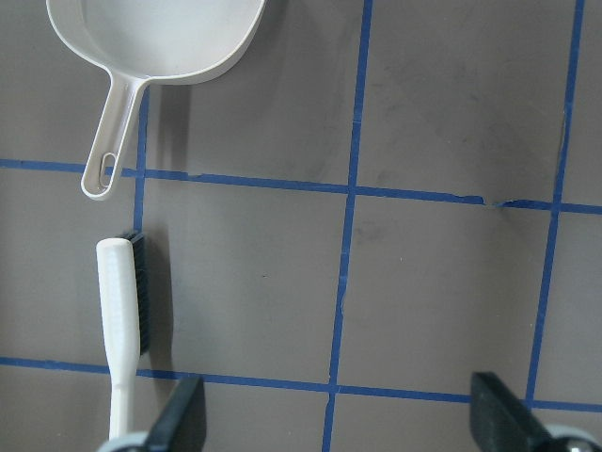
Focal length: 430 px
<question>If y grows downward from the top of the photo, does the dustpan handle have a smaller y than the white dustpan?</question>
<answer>No</answer>
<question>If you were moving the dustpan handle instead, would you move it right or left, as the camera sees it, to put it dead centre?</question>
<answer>Right</answer>
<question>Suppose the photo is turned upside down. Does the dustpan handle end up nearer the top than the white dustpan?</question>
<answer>Yes</answer>
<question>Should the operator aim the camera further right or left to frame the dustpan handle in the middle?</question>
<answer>Left</answer>
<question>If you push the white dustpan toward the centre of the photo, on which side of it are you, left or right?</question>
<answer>Left</answer>
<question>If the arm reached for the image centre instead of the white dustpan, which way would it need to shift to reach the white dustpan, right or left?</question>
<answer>Left</answer>
